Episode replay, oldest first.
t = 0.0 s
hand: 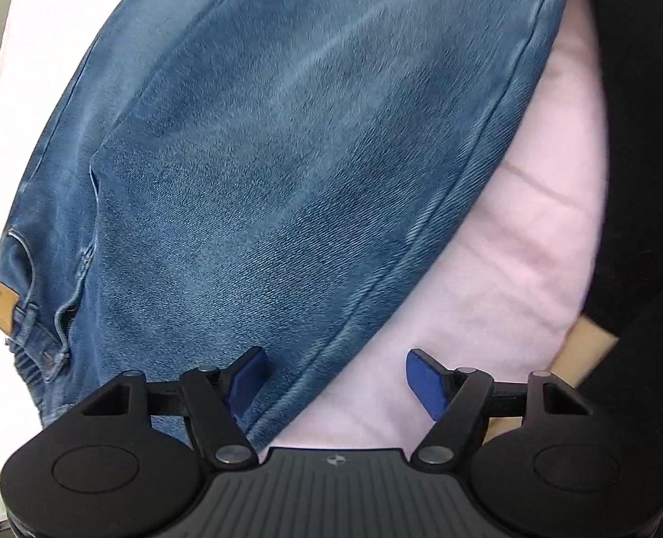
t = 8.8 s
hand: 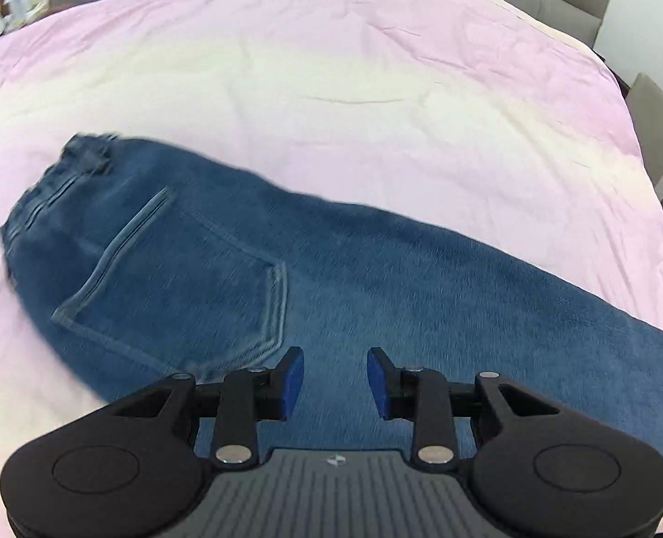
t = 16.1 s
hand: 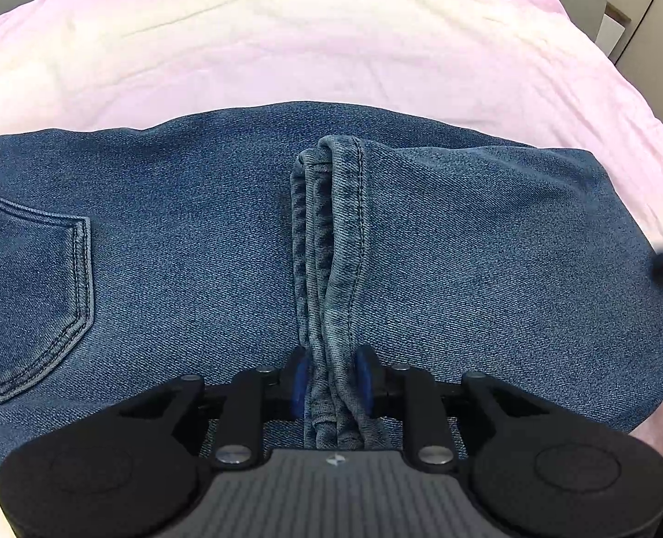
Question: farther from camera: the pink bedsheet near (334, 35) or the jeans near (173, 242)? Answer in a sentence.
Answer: It's the pink bedsheet.

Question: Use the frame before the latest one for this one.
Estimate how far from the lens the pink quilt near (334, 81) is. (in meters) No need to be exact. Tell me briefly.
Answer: 0.50 meters or so.

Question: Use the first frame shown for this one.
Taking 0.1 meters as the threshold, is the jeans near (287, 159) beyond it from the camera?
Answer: Yep.

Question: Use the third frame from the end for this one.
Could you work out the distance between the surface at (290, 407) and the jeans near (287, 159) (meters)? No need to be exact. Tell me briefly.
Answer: Estimated: 0.13 meters.

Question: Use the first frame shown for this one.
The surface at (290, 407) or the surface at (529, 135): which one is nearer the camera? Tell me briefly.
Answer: The surface at (529, 135).

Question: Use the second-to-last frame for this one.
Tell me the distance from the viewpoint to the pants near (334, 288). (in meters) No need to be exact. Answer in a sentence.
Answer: I'd say 0.30 meters.

